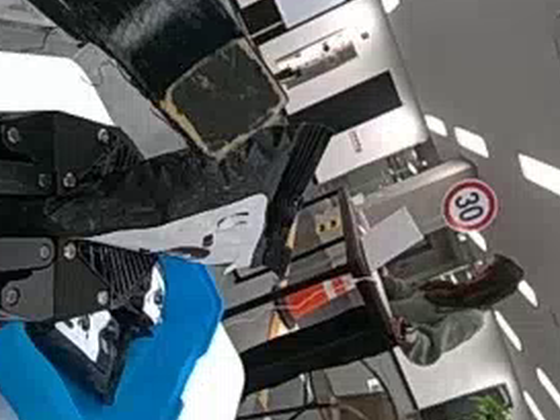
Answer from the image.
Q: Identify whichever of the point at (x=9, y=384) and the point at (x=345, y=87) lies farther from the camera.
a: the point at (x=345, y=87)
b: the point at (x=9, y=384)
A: a
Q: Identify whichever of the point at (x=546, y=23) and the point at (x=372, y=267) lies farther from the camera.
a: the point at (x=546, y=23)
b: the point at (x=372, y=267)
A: a
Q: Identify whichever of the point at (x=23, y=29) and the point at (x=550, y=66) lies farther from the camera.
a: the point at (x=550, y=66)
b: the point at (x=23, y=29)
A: a
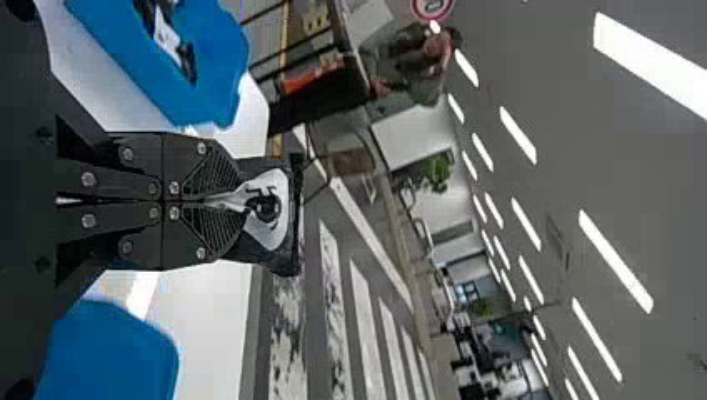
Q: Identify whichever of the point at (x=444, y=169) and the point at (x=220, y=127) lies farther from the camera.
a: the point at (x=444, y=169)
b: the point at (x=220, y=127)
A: a
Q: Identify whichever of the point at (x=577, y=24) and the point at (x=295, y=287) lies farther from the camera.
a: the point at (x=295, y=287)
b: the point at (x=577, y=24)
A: b
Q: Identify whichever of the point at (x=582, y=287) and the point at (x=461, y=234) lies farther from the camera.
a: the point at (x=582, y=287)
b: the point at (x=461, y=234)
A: b
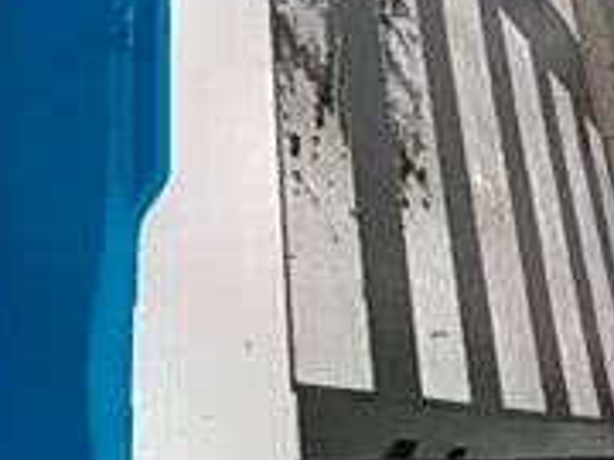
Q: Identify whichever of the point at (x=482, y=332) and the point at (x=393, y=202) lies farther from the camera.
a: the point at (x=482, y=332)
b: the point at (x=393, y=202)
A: a
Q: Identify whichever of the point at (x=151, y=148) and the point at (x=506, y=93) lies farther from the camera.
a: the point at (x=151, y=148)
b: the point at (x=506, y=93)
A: b
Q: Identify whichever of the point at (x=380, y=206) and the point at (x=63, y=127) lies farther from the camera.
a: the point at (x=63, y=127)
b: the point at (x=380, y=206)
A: b
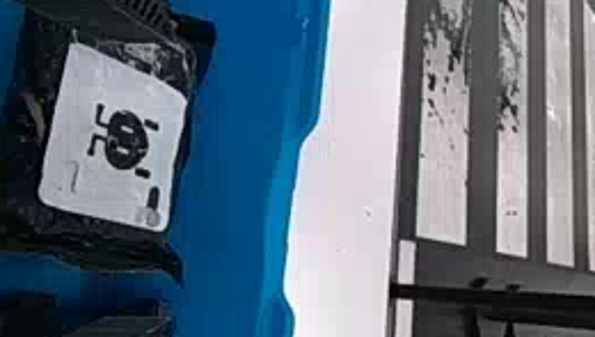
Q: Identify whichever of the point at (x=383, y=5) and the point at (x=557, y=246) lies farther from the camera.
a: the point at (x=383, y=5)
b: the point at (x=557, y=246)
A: b
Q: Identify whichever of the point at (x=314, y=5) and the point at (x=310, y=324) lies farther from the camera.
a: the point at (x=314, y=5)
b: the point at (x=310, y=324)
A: b
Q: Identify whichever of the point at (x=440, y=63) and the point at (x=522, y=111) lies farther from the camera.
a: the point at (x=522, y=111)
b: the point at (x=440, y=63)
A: a
